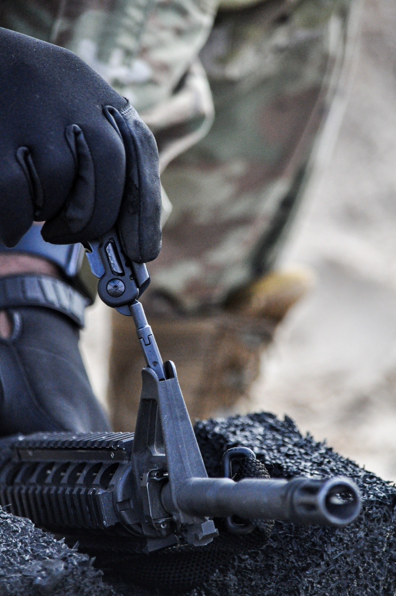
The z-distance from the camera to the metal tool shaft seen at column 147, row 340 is 56.7 cm.
